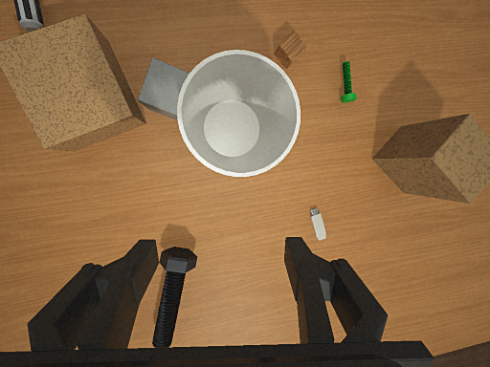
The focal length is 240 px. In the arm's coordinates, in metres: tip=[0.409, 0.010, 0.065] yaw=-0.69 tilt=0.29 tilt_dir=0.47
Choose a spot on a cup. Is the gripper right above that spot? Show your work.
Cup: pixel (238, 113)
Spot straight below the gripper: (215, 206)
Gap right in the picture ≈ 0.026 m
Gap up in the picture ≈ 0.099 m
Picture right, in the arm's axes = (cos(yaw), sin(yaw)) = (cos(-0.69), sin(-0.69)) = (0.771, -0.637)
Picture up, in the arm's axes = (-sin(yaw), cos(yaw)) = (0.637, 0.771)
Move = gap right * picture right + gap up * picture up = 0.026 * (0.771, -0.637) + 0.099 * (0.637, 0.771) = (0.083, 0.060) m
Goal = tip + move = (0.409, 0.010) + (0.083, 0.060) = (0.492, 0.070) m
Length of the move = sqrt(0.083^2 + 0.060^2) = 0.102 m
Lined up (within 0.02 m)? 0.102 >= 0.02, so no
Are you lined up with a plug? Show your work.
Plug: pixel (318, 224)
Spot straight below the gripper: (215, 206)
Gap right in the picture ≈ 0.115 m
Gap up in the picture ≈ -0.023 m
Picture right, in the arm's axes = (cos(yaw), sin(yaw)) = (cos(-0.69), sin(-0.69)) = (0.771, -0.637)
Picture up, in the arm's axes = (-sin(yaw), cos(yaw)) = (0.637, 0.771)
Move = gap right * picture right + gap up * picture up = 0.115 * (0.771, -0.637) + (-0.023) * (0.637, 0.771) = (0.074, -0.091) m
Goal = tip + move = (0.409, 0.010) + (0.074, -0.091) = (0.483, -0.081) m
Length of the move = sqrt(0.074^2 + (-0.091)^2) = 0.117 m
Lined up (within 0.02 m)? 0.117 >= 0.02, so no
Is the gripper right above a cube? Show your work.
Cube: pixel (162, 88)
Spot straight below the gripper: (215, 206)
Gap right in the picture ≈ -0.043 m
Gap up in the picture ≈ 0.112 m
Picture right, in the arm's axes = (cos(yaw), sin(yaw)) = (cos(-0.69), sin(-0.69)) = (0.771, -0.637)
Picture up, in the arm's axes = (-sin(yaw), cos(yaw)) = (0.637, 0.771)
Move = gap right * picture right + gap up * picture up = -0.043 * (0.771, -0.637) + 0.112 * (0.637, 0.771) = (0.038, 0.114) m
Goal = tip + move = (0.409, 0.010) + (0.038, 0.114) = (0.447, 0.124) m
Length of the move = sqrt(0.038^2 + 0.114^2) = 0.120 m
Lined up (within 0.02 m)? 0.120 >= 0.02, so no
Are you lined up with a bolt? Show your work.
Bolt: pixel (171, 292)
Spot straight below the gripper: (215, 206)
Gap right in the picture ≈ -0.045 m
Gap up in the picture ≈ -0.079 m
Picture right, in the arm's axes = (cos(yaw), sin(yaw)) = (cos(-0.69), sin(-0.69)) = (0.771, -0.637)
Picture up, in the arm's axes = (-sin(yaw), cos(yaw)) = (0.637, 0.771)
Move = gap right * picture right + gap up * picture up = -0.045 * (0.771, -0.637) + (-0.079) * (0.637, 0.771) = (-0.085, -0.032) m
Goal = tip + move = (0.409, 0.010) + (-0.085, -0.032) = (0.324, -0.022) m
Length of the move = sqrt((-0.085)^2 + (-0.032)^2) = 0.091 m
Lined up (within 0.02 m)? 0.091 >= 0.02, so no
